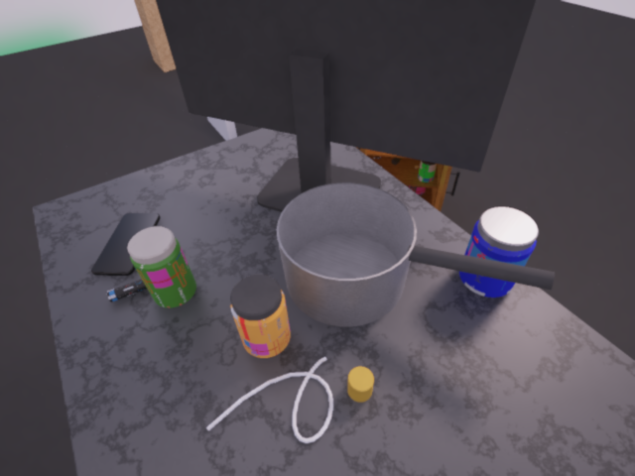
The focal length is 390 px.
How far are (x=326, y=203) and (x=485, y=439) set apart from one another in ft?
1.305

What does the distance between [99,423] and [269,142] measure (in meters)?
0.661

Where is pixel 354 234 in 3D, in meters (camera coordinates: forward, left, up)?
(0.700, -0.067, 0.006)

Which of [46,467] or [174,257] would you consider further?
[46,467]

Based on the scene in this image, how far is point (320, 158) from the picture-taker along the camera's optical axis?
692 mm

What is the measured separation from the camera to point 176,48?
690 millimetres

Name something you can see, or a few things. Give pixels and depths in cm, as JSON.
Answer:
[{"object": "battery", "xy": [126, 291], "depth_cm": 61.7}, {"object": "monitor", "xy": [349, 76], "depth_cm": 59.5}, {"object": "jar", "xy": [260, 315], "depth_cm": 46.9}]

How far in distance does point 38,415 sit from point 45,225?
96.8 cm

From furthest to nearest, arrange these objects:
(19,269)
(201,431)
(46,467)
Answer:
(19,269) > (46,467) > (201,431)

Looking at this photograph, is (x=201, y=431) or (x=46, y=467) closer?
(x=201, y=431)

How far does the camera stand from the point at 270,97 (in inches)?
26.79

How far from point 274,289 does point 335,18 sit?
1.266 feet

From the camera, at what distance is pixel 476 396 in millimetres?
497

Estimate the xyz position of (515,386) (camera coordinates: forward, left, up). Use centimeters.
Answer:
(50.4, -25.7, -19.3)

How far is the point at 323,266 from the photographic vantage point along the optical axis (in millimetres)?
651

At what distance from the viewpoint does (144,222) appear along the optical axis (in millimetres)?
737

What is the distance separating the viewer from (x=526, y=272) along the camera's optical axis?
45.7cm

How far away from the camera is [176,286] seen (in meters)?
0.575
